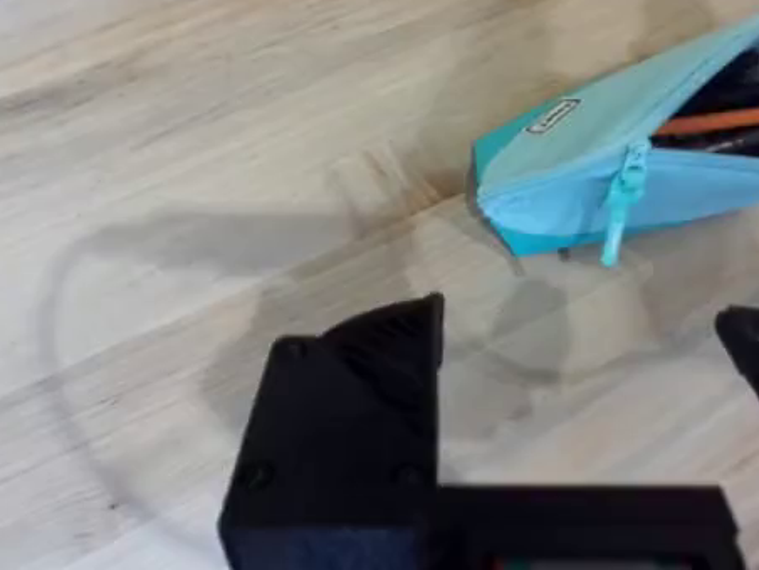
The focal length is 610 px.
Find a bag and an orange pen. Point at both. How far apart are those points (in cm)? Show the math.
Bag: at (581, 184), depth: about 31.7 cm
Orange pen: at (694, 125), depth: about 37.9 cm
Offset across the image: about 9.5 cm
Depth offset = 37.9 - 31.7 = 6.2 cm
Total distance = sqrt(offset across the image^2 + depth offset^2) = sqrt(9.5^2 + 6.2^2) = 11.3 cm
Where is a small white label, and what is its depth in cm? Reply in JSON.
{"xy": [568, 105], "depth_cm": 35.4}
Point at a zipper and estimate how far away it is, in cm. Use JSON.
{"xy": [627, 184], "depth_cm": 30.8}
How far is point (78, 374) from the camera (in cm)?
31.6
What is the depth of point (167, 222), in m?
0.330
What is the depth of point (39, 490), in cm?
31.0
